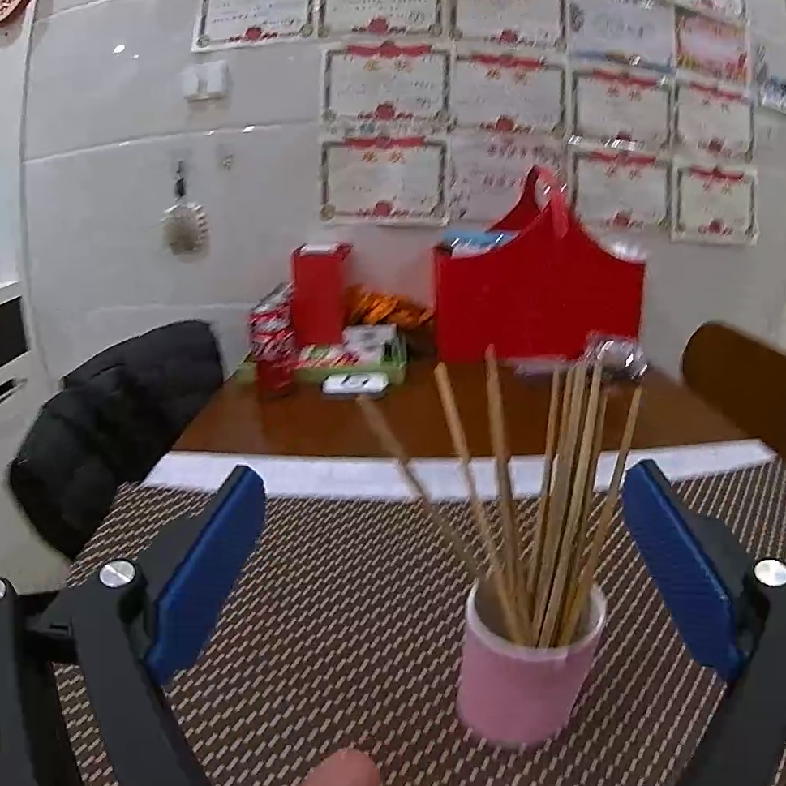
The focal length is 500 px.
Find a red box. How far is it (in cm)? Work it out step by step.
Location: (320, 292)
Edge pixels: (290, 297), (346, 297)
Size in the image = 346 - 290 = 56 px
Physical size ~ 10.8 cm
Depth = focal length * physical size / size in the image = 500 * 10.8 / 56 = 96.4 cm
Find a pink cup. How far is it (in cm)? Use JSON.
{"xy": [529, 681], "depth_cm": 21.9}
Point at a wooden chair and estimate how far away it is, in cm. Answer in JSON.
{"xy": [758, 393], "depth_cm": 82.0}
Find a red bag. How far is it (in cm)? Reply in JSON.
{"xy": [539, 296], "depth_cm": 91.0}
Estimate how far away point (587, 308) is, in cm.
92.8
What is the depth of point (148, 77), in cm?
89.1
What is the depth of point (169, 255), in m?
1.017
